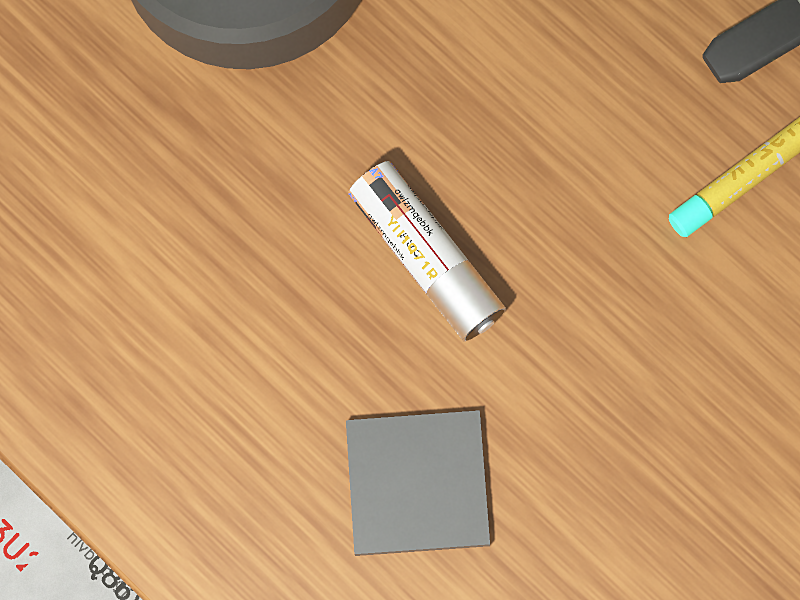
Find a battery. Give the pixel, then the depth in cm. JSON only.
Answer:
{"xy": [426, 251], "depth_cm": 78.1}

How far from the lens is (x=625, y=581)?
0.77 meters

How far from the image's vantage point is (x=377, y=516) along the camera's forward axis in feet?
2.54

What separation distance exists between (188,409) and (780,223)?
21.2 centimetres

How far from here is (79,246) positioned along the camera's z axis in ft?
2.64

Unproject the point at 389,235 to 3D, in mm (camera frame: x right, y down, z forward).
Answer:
(-4, -22, 786)

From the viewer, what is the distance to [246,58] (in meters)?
0.80

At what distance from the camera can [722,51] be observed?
0.80 metres

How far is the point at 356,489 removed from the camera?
777 mm

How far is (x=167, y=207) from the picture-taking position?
806mm

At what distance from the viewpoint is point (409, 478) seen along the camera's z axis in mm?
777

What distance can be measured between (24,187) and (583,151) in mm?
194

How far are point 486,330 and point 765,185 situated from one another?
0.359 ft

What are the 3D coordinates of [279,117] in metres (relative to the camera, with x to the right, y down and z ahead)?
(-0.042, -0.064, 0.812)

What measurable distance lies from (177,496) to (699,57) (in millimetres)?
236
